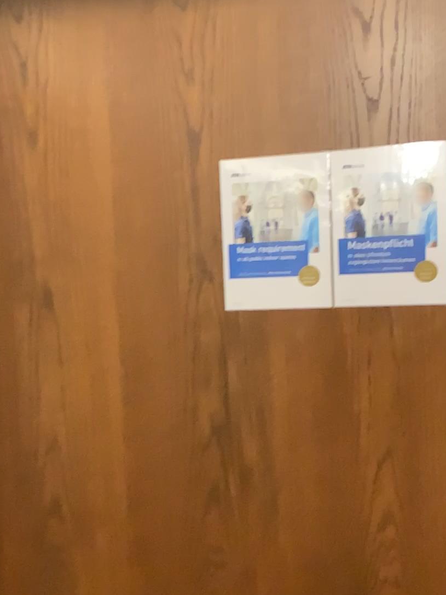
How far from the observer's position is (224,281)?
5.72 feet

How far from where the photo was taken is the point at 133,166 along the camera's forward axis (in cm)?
175

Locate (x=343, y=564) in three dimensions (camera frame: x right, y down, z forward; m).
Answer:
(0.24, 0.53, 1.73)

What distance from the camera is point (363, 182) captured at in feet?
5.48

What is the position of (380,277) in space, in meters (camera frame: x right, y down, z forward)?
(0.30, -0.04, 1.67)

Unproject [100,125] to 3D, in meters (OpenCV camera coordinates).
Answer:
(-0.25, -0.35, 1.76)

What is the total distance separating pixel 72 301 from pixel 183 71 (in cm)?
52

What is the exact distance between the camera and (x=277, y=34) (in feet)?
5.52

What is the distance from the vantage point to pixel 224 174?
1.72 meters

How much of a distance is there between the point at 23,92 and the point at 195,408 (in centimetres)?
75

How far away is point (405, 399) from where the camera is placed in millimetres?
1678

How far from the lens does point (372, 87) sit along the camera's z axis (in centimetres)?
165

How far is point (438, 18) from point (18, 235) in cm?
93

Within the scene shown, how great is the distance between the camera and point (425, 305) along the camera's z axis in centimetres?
165

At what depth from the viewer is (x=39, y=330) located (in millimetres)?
1821
